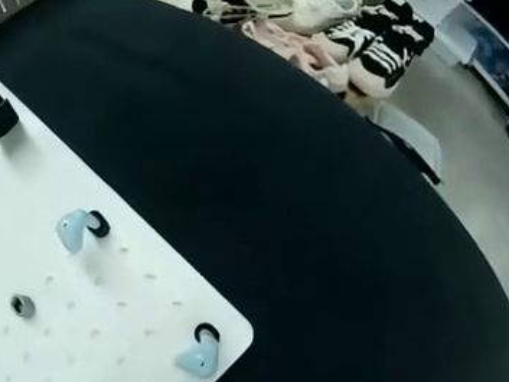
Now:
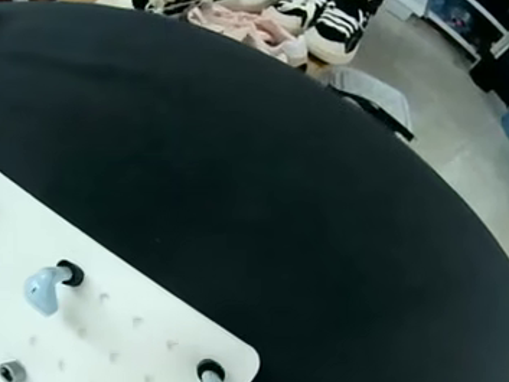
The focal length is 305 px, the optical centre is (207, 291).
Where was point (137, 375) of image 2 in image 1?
[139, 326]
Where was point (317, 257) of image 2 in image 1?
[321, 254]
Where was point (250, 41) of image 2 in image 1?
[296, 61]
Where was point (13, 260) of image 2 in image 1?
[47, 206]
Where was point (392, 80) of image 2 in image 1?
[428, 123]
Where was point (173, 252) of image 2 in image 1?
[193, 225]
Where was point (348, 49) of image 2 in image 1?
[388, 85]
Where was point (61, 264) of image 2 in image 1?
[92, 213]
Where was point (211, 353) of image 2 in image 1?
[210, 319]
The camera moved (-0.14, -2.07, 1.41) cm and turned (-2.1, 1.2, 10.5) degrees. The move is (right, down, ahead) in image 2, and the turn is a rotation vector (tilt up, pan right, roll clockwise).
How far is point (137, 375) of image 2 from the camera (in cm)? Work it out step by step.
Match in image 1: (139, 326)
Lens distortion: small
Corrected for the turn = (139, 326) rotated by (2.1, -1.2, -10.5) degrees = (139, 327)
Disparity in y = 327 - 375 = -48 px
Pixels from centre = 327 - 291 = 36 px
Depth = (focal length · move down - pixels from centre · move ahead) / disparity = (305 · (-2.07) - 36 · 1.41) / (-48) = (-631.35 - 50.76) / (-48) = -682.11 / (-48) = 14.2 cm
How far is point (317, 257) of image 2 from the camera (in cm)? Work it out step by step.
Match in image 1: (321, 254)
Lens distortion: too large to triangulate
Depth ≈ 15.4 cm
